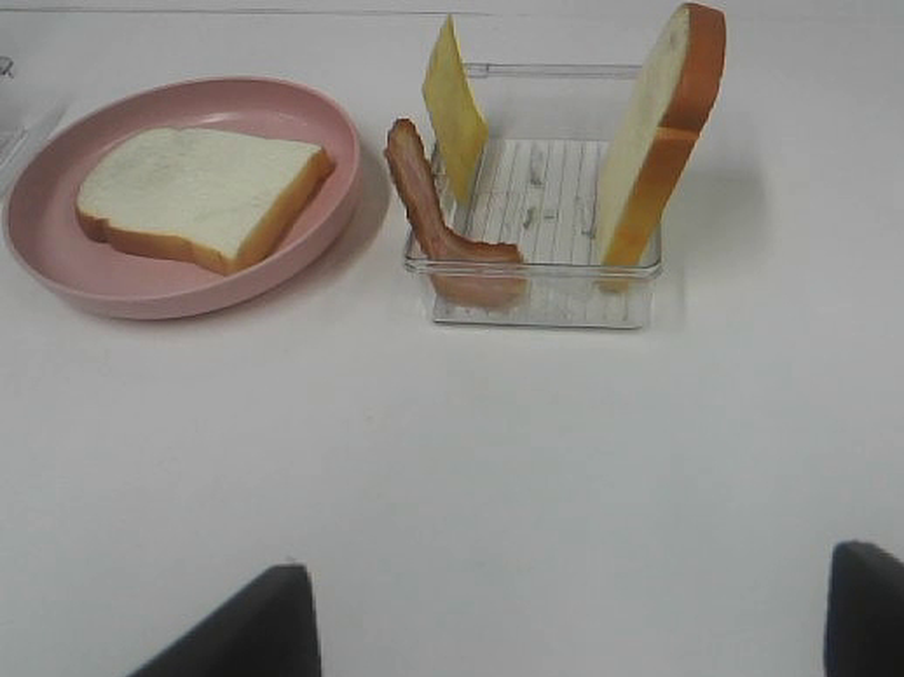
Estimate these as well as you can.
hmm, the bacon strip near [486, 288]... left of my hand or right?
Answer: left
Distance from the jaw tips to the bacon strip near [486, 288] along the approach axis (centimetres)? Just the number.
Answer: 34
